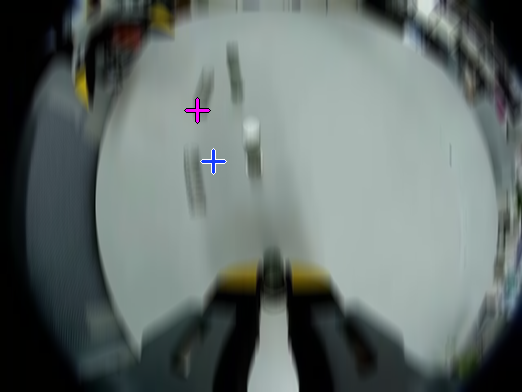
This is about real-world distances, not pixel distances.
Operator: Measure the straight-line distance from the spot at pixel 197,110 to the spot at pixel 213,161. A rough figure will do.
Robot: roughly 0.07 m
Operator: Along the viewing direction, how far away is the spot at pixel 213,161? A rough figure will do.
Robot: It's 0.15 m away.
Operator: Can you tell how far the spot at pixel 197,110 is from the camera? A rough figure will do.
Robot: It's roughly 0.16 m from the lens.
